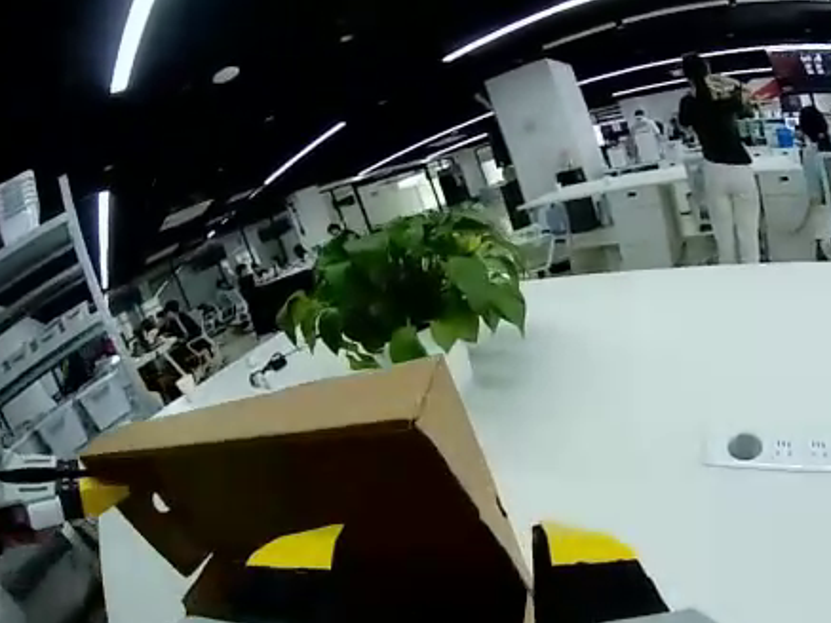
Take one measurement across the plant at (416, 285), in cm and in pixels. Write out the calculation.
True span ≈ 36.8 cm
Opposite edges: (278, 321), (519, 260)
Span in pixels = sqrt((519 - 278)^2 + (321 - 260)^2) = 249 px
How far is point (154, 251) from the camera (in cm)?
483.6
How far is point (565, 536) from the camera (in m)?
0.09
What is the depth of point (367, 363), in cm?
58.8
